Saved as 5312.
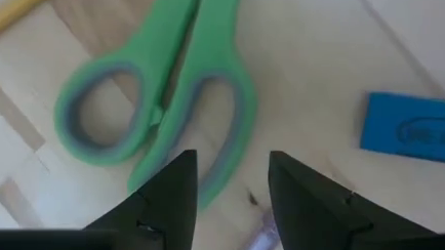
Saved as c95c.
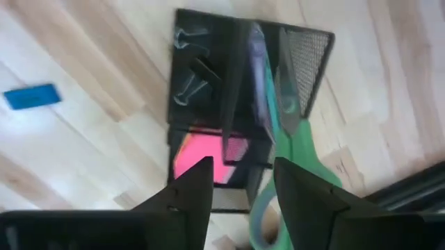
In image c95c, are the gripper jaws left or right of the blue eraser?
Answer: Right
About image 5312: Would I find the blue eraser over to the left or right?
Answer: Right
